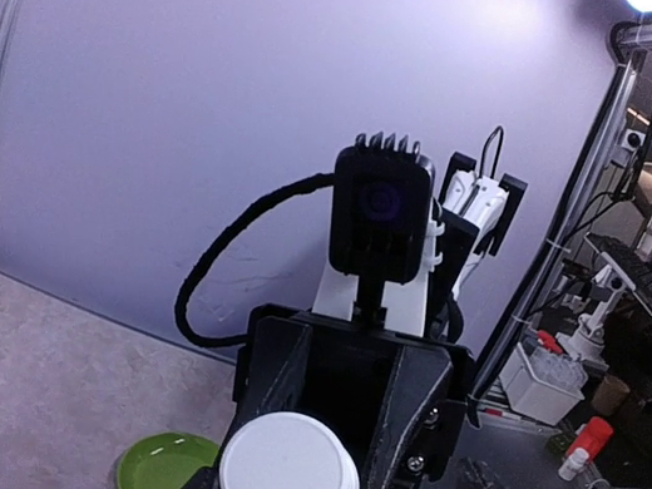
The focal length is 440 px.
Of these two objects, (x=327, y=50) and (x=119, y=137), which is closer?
(x=327, y=50)

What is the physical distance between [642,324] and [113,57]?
4154 millimetres

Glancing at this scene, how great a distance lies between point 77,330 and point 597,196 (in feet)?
2.85

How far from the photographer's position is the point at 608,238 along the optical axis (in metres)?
0.62

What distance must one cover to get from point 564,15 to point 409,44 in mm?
268

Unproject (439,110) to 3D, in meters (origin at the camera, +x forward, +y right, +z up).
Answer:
(0.633, 0.169, 0.202)

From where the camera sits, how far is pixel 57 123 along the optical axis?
643mm

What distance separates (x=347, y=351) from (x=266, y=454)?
87mm

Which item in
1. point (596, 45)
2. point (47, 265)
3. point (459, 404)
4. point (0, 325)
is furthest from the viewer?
point (47, 265)

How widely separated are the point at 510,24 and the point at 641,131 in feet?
0.93

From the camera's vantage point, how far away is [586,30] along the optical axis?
1.896ft

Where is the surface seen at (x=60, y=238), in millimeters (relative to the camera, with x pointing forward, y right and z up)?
(709, -482, 15)

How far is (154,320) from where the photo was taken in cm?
75.5

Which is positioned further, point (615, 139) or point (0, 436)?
point (615, 139)

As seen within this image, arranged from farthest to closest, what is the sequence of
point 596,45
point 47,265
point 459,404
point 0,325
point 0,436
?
1. point 47,265
2. point 596,45
3. point 0,325
4. point 0,436
5. point 459,404

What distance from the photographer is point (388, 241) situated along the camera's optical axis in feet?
0.52

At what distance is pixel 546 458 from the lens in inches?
27.14

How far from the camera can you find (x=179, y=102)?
0.64 metres

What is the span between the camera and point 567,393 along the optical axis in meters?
0.77

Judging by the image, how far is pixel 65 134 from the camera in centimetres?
65.0

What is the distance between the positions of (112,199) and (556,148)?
738 millimetres

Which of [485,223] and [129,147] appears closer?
[485,223]

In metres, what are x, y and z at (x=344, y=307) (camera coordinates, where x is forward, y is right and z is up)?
(0.194, 0.008, -0.028)
